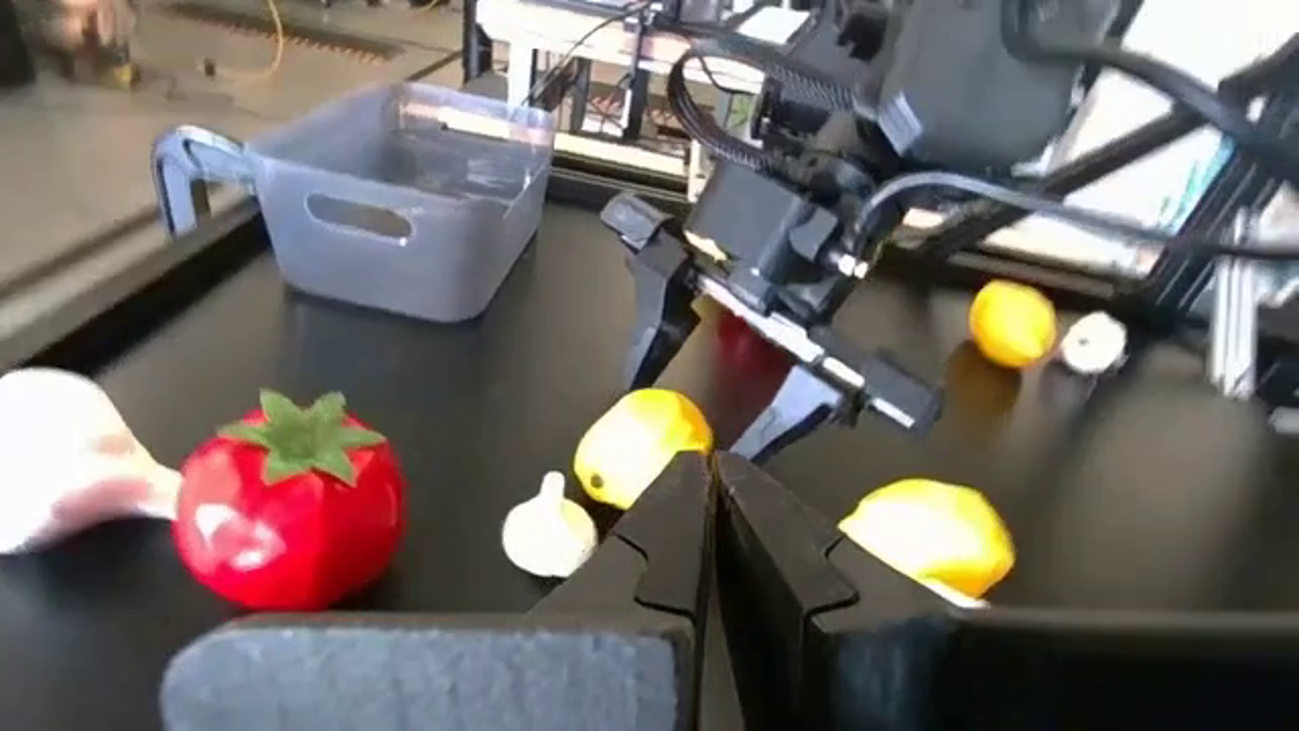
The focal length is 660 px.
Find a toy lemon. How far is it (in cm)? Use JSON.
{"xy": [652, 427], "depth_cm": 27.9}
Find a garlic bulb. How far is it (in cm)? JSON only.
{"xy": [549, 530], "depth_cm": 25.2}
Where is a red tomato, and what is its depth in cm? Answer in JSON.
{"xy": [287, 530], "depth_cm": 19.7}
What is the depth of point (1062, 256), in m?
0.621
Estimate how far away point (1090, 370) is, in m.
0.474
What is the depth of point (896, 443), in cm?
37.1
